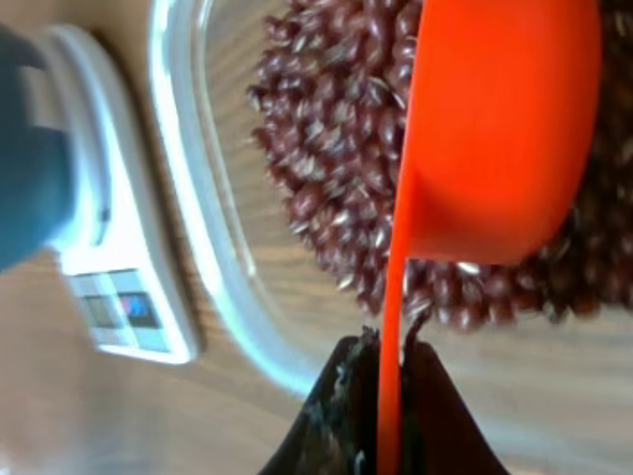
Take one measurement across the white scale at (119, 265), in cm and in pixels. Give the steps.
Physical size ≈ 21.4 cm
Opposite edges: (50, 27), (143, 358)
Size in the image = sqrt((143 - 50)^2 + (358 - 27)^2) = 344 px
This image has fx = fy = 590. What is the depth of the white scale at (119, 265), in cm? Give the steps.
Depth = focal length * physical size / size in the image = 590 * 21.4 / 344 = 36.7 cm
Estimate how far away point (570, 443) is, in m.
0.18
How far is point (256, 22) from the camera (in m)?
0.25
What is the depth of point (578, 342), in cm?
16.9
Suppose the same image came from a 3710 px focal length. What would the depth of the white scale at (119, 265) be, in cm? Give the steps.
Depth = focal length * physical size / size in the image = 3710 * 21.4 / 344 = 230.8 cm
